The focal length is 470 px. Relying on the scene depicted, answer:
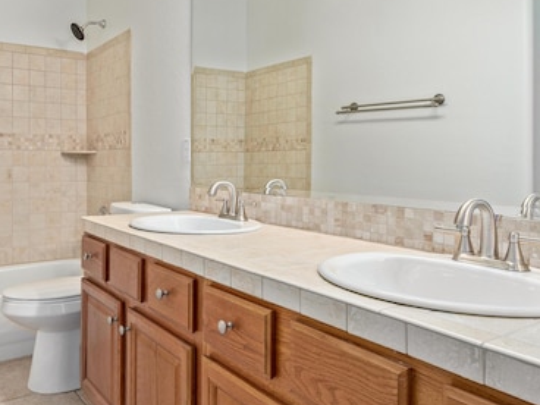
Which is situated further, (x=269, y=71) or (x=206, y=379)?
(x=269, y=71)

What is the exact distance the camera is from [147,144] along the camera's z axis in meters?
2.62

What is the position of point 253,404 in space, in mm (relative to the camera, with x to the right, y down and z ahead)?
(-43, 437, 1069)

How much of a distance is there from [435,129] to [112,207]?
183 centimetres

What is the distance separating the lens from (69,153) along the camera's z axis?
3.34 m

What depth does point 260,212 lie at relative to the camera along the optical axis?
6.31 ft

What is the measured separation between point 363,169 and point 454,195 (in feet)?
1.01

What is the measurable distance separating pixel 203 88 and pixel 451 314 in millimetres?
1710

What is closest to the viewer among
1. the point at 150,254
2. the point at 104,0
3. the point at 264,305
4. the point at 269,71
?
the point at 264,305

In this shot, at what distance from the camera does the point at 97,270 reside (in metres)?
1.79

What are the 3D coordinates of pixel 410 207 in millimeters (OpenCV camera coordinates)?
(378, 10, 1394)

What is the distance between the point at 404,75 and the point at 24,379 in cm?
226

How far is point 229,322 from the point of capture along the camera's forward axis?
1130mm

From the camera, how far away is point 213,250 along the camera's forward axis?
4.16ft

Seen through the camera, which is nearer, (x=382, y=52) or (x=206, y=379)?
(x=206, y=379)

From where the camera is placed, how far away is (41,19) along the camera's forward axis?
3.18 metres

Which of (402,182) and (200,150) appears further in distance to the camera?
(200,150)

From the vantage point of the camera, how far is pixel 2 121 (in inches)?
120

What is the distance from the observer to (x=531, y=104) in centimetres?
121

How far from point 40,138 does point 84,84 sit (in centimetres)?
54

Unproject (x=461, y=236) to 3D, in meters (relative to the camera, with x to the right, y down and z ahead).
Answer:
(0.42, 0.07, 1.14)

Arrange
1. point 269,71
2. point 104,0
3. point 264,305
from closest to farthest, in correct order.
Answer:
point 264,305 < point 269,71 < point 104,0

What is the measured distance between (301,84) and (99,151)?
6.48ft
